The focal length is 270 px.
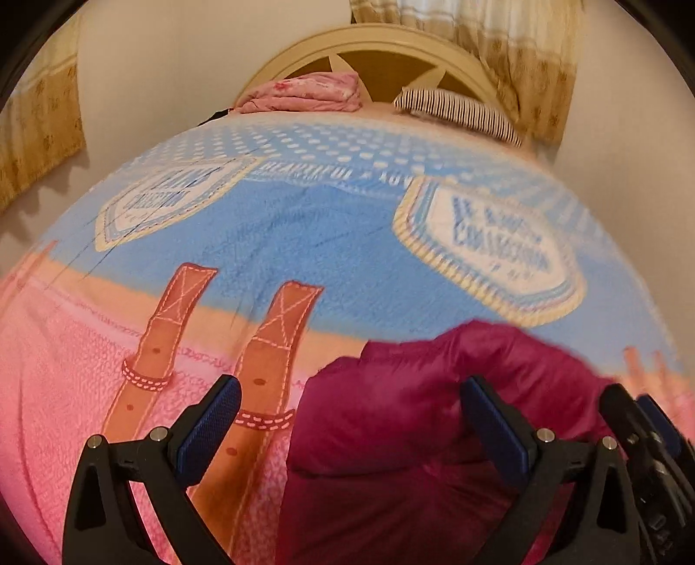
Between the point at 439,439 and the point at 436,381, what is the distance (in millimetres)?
25

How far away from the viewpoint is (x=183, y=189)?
1.213 ft

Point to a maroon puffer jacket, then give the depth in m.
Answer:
(413, 413), 0.102 m

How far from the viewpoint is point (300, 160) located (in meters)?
0.465

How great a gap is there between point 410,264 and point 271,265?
14.4 cm

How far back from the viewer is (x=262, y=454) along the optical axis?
0.467ft

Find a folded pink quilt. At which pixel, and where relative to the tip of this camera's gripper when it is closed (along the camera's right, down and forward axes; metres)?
(304, 94), offset (-0.201, -0.938, 0.781)

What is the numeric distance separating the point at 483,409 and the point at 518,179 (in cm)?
75.1

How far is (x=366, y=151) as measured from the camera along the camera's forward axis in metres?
0.531

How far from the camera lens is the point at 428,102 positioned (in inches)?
37.73

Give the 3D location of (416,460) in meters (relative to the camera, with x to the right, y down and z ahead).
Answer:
(0.029, 0.071, 0.099)

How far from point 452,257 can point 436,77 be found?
56.50 inches

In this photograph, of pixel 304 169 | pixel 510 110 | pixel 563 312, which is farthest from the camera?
pixel 510 110

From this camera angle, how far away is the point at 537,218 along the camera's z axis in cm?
42.0

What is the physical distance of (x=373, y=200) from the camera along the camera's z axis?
36.1 cm

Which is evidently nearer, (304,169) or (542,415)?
(542,415)

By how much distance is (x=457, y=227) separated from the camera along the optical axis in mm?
339

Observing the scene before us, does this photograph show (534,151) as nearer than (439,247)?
No

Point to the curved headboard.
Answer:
[378,48]

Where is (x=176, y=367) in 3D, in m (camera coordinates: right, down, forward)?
(-0.137, 0.053, 0.173)

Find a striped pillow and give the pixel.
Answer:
(461, 111)
